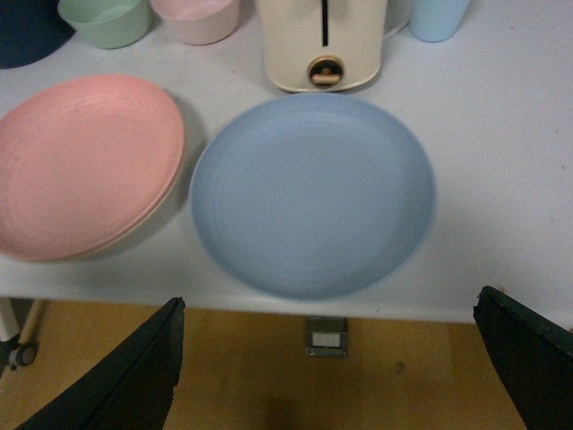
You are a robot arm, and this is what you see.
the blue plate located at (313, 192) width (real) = 224 mm.
